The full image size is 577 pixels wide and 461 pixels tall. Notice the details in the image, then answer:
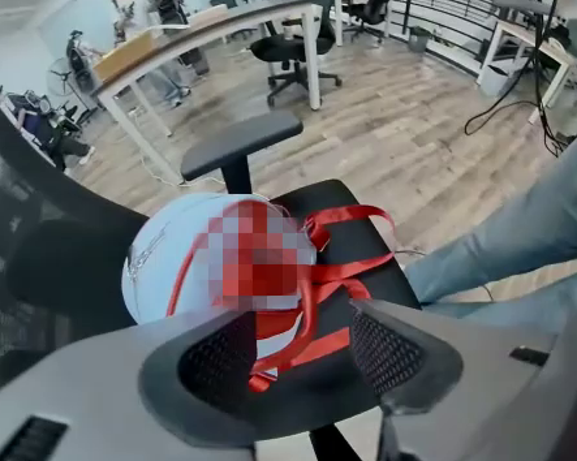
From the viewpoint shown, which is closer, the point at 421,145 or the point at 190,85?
the point at 421,145

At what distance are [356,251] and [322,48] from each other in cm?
145.8

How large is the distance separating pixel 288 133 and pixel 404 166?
98.6 cm

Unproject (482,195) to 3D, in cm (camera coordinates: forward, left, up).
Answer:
(82.4, -112.9, 16.8)

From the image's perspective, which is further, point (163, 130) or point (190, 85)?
point (190, 85)

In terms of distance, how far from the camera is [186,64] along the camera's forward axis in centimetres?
203.3

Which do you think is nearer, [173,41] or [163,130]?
[173,41]

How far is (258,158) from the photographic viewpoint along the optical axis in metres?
1.20

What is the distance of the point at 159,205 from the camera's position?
4.012 ft

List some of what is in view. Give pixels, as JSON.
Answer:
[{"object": "red strap", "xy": [310, 348]}, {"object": "bag", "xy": [171, 250]}]

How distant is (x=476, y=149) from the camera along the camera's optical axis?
941mm

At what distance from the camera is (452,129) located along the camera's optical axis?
3.398 feet

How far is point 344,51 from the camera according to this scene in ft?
5.78

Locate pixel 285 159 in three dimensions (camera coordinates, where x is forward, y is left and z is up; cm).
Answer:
(115.0, 2.1, 43.3)

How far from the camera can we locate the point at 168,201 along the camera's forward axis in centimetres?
122.1

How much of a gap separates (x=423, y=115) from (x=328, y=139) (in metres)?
0.82

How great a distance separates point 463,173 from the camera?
35.39 inches

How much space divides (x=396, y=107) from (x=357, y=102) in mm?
316
